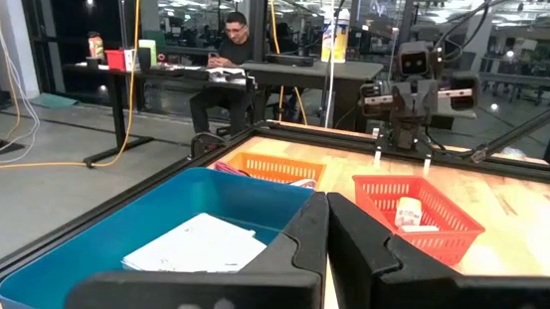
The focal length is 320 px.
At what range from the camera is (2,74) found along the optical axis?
151.91 inches

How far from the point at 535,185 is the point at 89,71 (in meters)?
2.755

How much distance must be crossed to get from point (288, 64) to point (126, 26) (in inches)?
121.54

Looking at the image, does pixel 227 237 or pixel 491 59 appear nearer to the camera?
pixel 227 237

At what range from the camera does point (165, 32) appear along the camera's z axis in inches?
144.23

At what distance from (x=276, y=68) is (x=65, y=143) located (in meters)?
2.744

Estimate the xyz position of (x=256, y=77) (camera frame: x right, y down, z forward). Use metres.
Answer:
(-0.068, -0.286, 1.187)

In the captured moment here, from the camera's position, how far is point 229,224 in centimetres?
41.0

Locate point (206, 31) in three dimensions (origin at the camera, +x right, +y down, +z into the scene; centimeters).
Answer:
(-74.8, -135.1, 353.7)

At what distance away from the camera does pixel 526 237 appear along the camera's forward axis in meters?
0.440

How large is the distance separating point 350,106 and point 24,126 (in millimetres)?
3740

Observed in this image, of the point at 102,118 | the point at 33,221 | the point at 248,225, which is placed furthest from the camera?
the point at 102,118

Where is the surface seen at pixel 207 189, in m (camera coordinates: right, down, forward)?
(-0.093, 0.048, 0.451)

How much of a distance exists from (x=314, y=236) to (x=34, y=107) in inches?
199.35

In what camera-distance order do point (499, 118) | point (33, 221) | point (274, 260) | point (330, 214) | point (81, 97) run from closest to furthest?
point (274, 260) < point (330, 214) < point (33, 221) < point (499, 118) < point (81, 97)

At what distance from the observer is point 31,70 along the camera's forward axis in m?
4.080

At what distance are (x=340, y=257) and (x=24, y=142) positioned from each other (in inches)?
148.07

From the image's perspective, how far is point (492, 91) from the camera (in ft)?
9.921

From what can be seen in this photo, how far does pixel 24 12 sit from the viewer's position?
12.839 ft

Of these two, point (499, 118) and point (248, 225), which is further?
point (499, 118)

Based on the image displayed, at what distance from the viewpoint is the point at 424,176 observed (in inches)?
25.27

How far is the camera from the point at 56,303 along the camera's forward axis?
10.89 inches

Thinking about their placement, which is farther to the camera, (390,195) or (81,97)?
(81,97)
